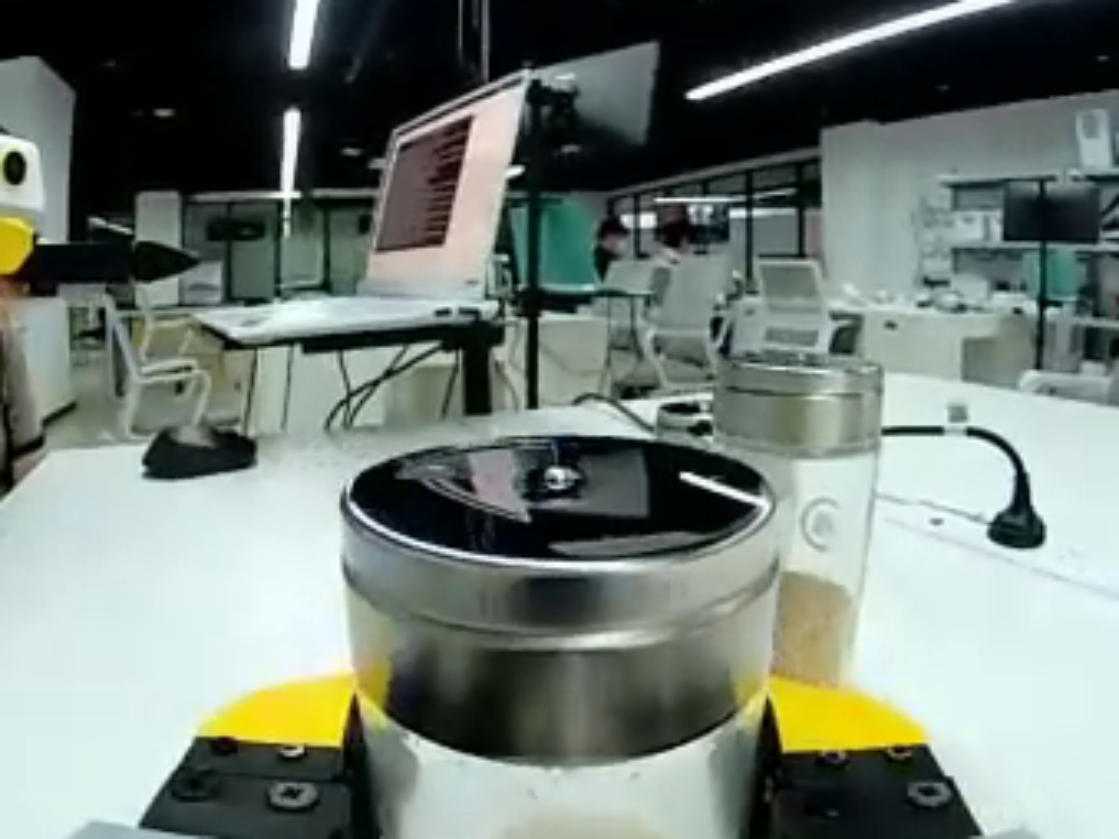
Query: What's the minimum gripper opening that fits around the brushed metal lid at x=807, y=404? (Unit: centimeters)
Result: 2.7cm
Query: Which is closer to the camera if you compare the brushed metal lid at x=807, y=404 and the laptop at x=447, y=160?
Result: the brushed metal lid
